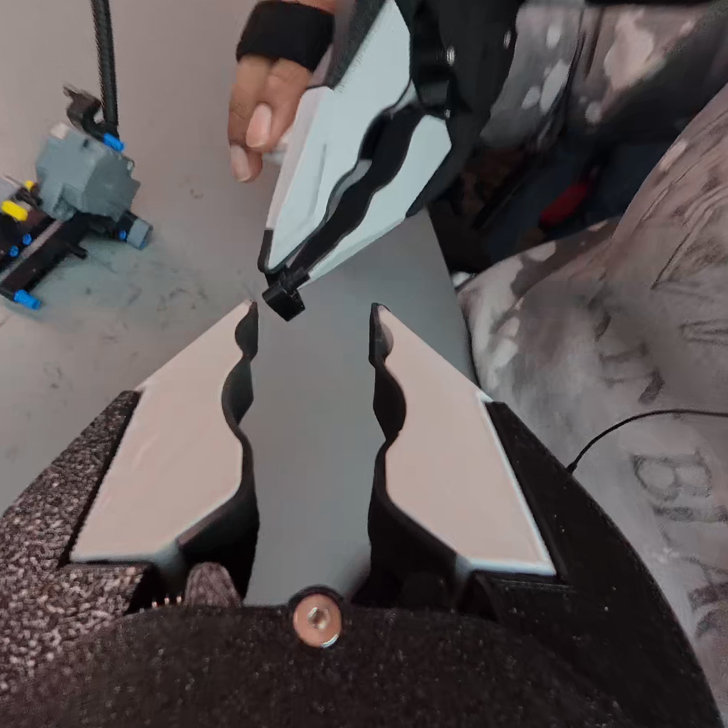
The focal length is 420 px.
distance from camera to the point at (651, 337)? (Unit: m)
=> 0.229
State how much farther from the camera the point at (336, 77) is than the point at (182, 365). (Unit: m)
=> 0.039
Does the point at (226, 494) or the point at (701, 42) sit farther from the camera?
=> point at (701, 42)
